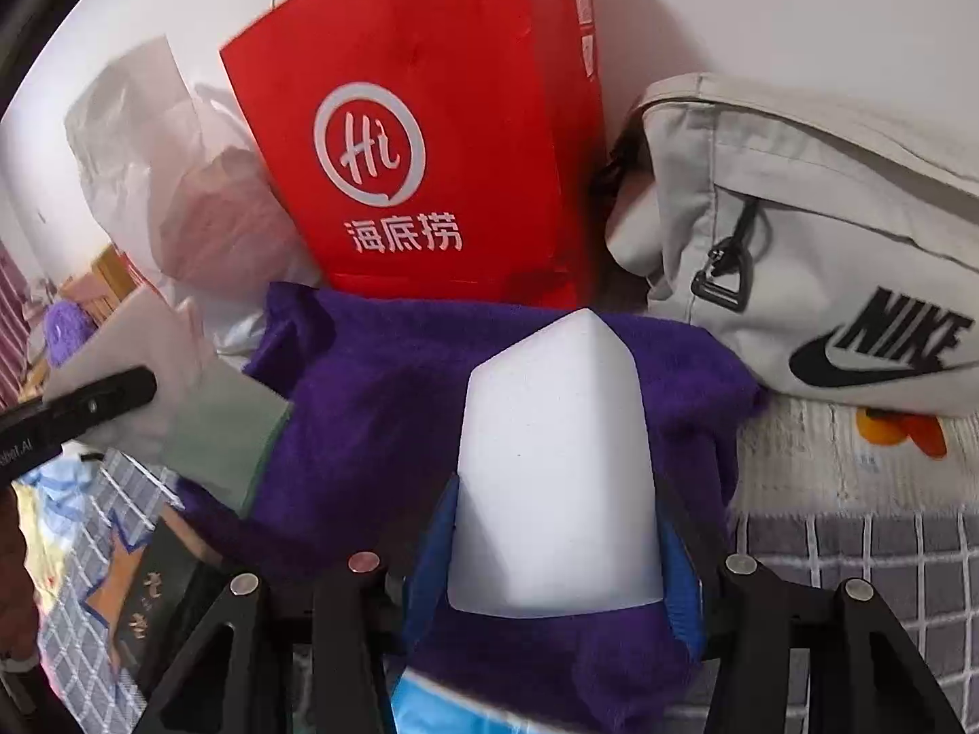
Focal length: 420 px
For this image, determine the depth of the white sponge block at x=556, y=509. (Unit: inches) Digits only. 3.7
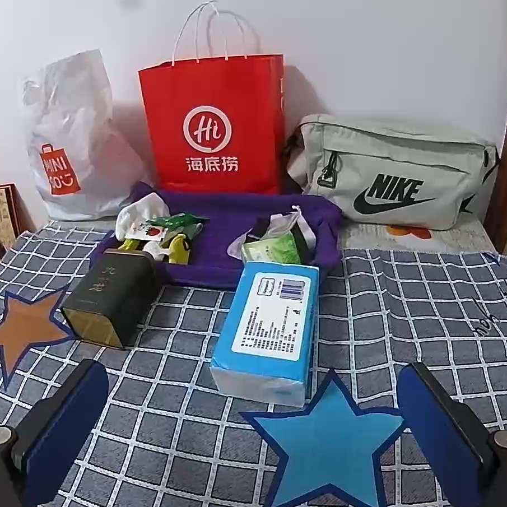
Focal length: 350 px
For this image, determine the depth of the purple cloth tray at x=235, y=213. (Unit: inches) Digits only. 24.1
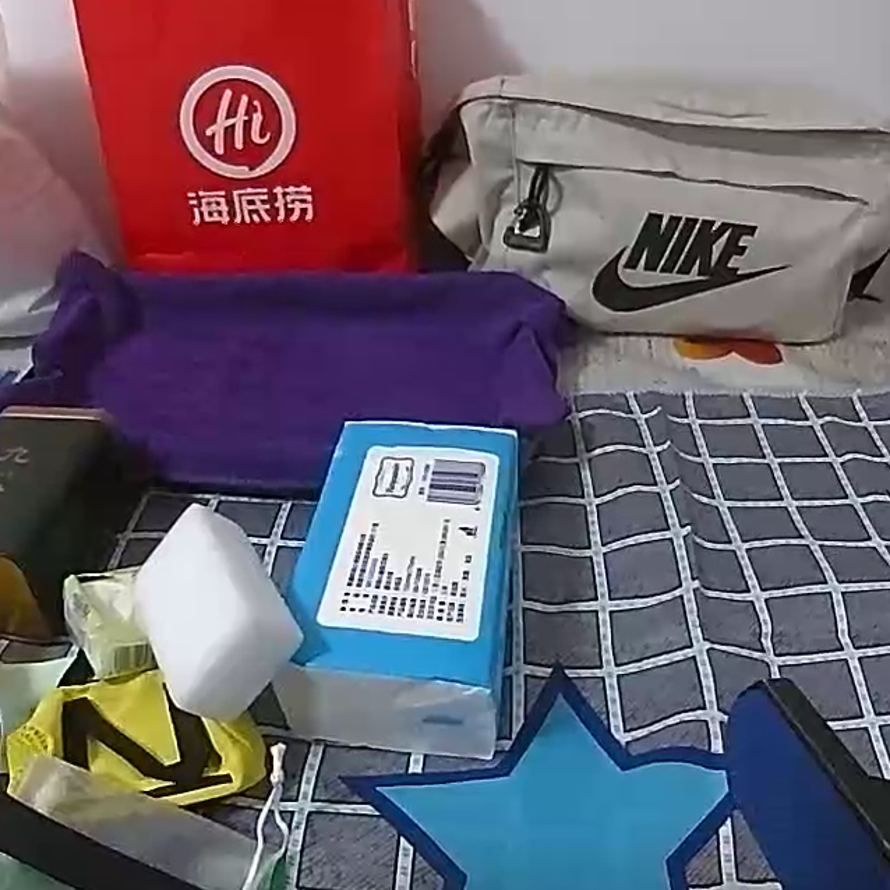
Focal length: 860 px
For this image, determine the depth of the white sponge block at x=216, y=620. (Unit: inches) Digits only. 12.2
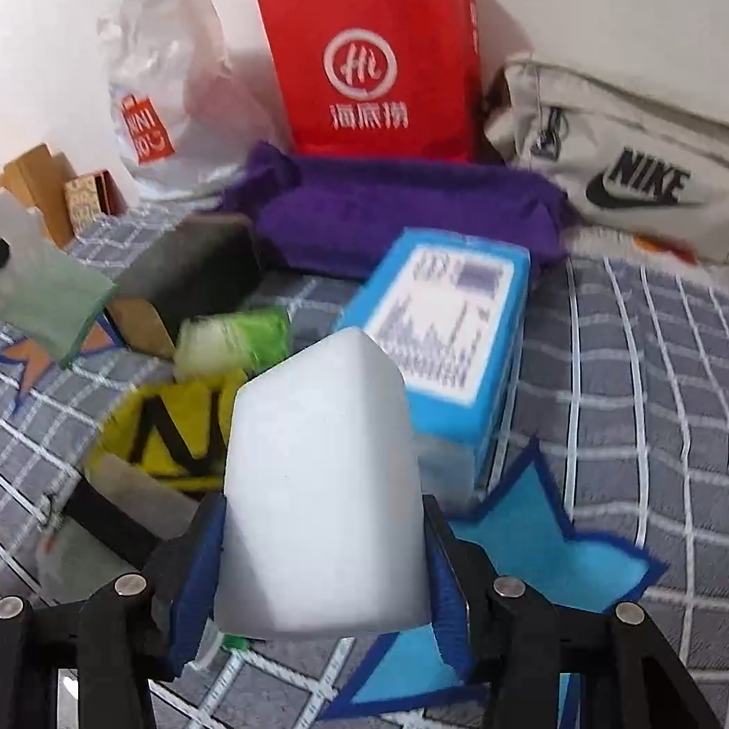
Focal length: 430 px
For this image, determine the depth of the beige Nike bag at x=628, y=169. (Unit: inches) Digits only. 11.7
